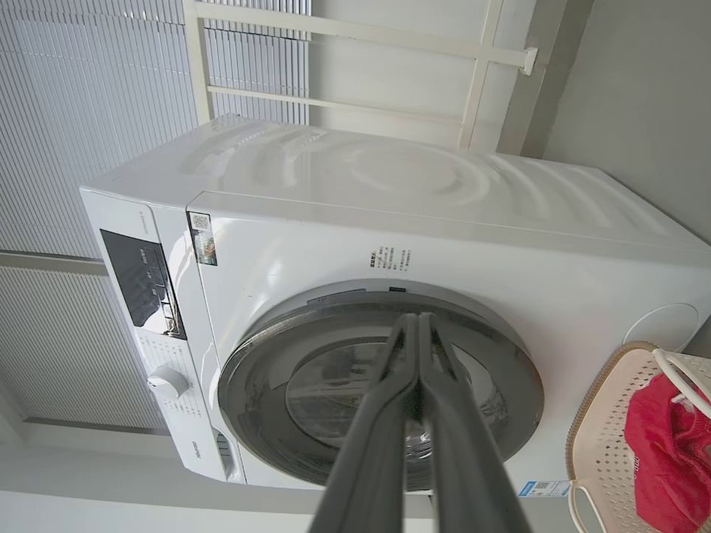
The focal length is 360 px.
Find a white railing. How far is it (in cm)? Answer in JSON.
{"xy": [481, 50], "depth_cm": 112.8}
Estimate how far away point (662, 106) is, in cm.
67.3
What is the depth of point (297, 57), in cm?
117.1
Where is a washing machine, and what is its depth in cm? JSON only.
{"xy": [286, 234], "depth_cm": 42.1}
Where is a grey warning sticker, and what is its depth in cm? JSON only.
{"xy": [201, 226], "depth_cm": 41.2}
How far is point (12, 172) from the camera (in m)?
1.296
